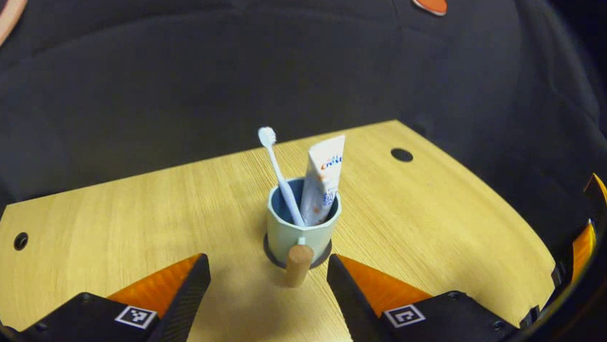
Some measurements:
<question>I want to know how far the wooden desktop at (125, 231) is from the camera. [millimetres] Answer in a sentence.</question>
<answer>That's 221 mm.</answer>
<question>depth of the spot at (292, 26)
[millimetres] Answer in a sentence.</question>
<answer>The depth is 255 mm.</answer>
<question>Estimate the distance between the camera and the spot at (262, 88). [millimetres] Answer in a sentence.</question>
<answer>It's about 305 mm away.</answer>
<question>Measure how far the spot at (398, 48) and the wooden desktop at (125, 231) are from each other. [millimetres] Tell me briefly.</question>
<answer>547 mm</answer>
<question>I'm wondering how far the spot at (341, 230) is from the spot at (376, 81). [millimetres] Answer in a sentence.</question>
<answer>It comes to 300 mm.</answer>
<question>Would the spot at (127, 240) be more than 400 mm from the camera in this shot? (Y/N)</question>
<answer>N</answer>
